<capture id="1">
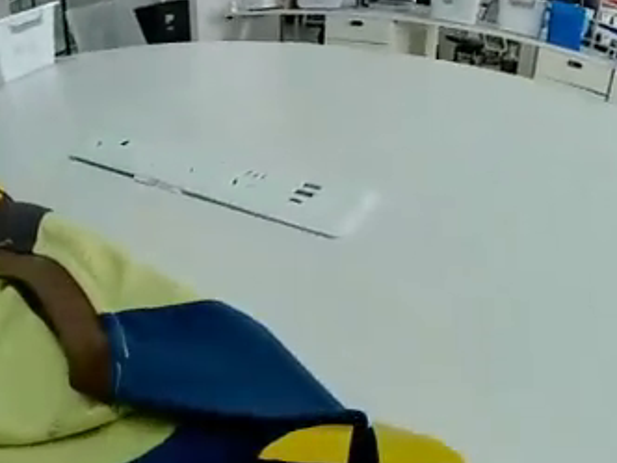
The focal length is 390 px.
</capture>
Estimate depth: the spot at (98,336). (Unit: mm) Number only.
134

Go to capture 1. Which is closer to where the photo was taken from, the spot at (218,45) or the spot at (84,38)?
spot at (218,45)

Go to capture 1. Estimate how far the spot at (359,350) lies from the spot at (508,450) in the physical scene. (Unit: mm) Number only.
71

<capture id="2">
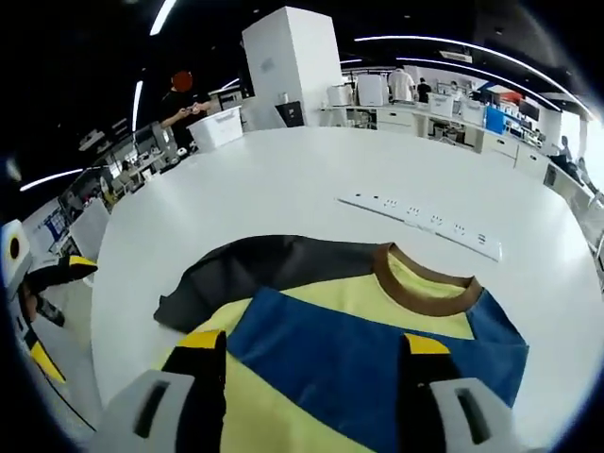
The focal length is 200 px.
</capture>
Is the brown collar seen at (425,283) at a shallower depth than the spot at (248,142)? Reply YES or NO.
YES.

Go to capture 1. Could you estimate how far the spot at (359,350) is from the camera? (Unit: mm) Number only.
151

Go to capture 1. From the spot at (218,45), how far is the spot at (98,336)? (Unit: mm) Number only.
874

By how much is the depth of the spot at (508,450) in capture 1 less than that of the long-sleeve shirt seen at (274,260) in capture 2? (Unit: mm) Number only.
142

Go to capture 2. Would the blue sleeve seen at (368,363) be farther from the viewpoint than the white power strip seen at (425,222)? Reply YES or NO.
NO.

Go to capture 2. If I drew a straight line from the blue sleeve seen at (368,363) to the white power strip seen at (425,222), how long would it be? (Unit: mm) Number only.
225

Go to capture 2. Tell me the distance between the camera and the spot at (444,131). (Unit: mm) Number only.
2807

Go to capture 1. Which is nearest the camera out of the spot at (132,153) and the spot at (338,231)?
spot at (338,231)

